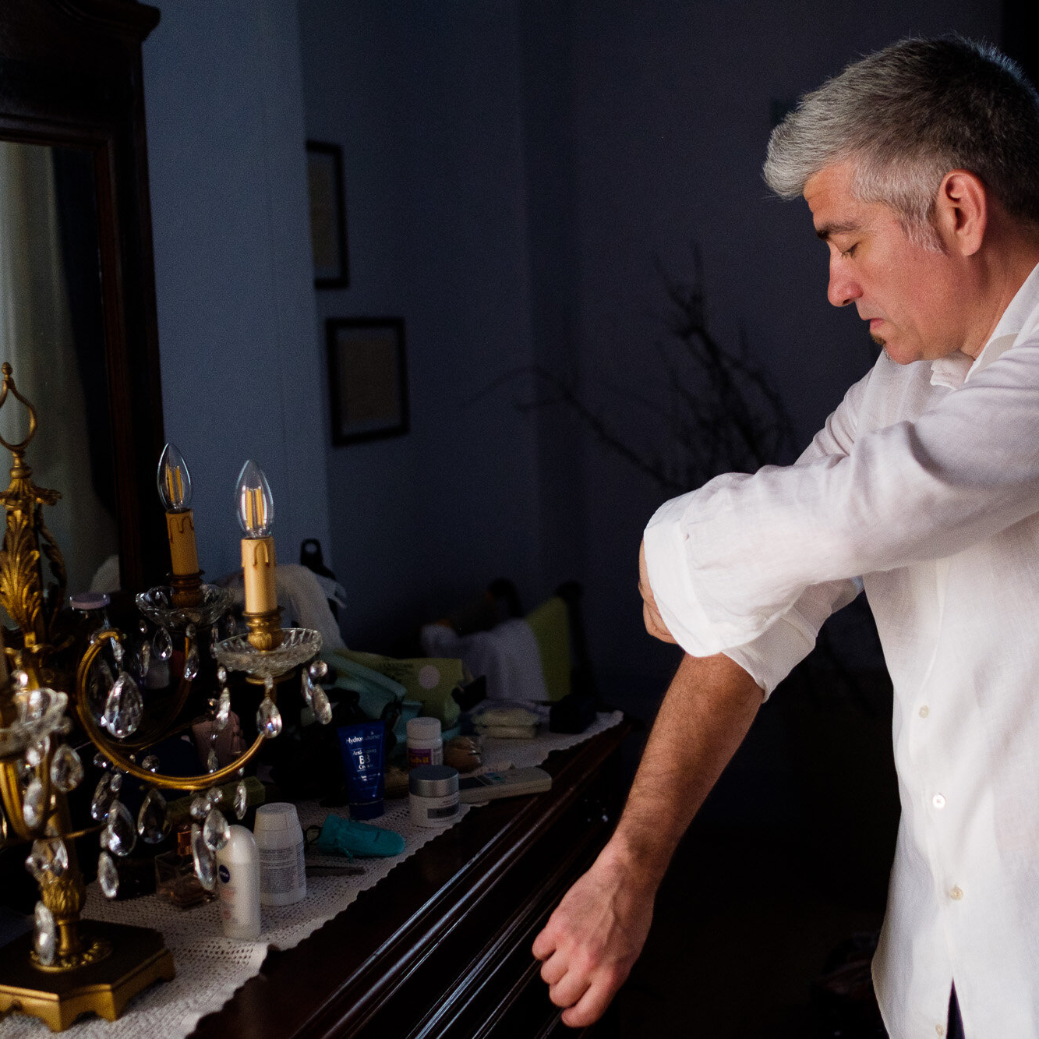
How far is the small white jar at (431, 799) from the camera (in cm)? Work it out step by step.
Edges: (434, 764), (434, 826)
True size ≈ 9.0 cm
Size in pixels = 826 - 764 = 62 px
Focal length ≈ 1250 px
Distance from the camera = focal length * true size / size in pixels = 1250 * 9.0 / 62 = 181.5 cm
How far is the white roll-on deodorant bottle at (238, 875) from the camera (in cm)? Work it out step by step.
Edges: (236, 824), (241, 939)
True size ≈ 13.5 cm
Size in pixels = sqrt((241 - 236)^2 + (939 - 824)^2) = 115 px
Distance from the camera = focal length * true size / size in pixels = 1250 * 13.5 / 115 = 146.7 cm
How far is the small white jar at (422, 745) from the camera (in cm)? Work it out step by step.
Edges: (424, 717), (424, 765)
True size ≈ 7.6 cm
Size in pixels = 765 - 717 = 48 px
Distance from the camera = focal length * true size / size in pixels = 1250 * 7.6 / 48 = 197.9 cm
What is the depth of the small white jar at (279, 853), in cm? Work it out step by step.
Edges: (275, 803), (285, 905)
True size ≈ 12.9 cm
Size in pixels = sqrt((285 - 275)^2 + (905 - 803)^2) = 102 px
Distance from the camera = focal length * true size / size in pixels = 1250 * 12.9 / 102 = 158.1 cm
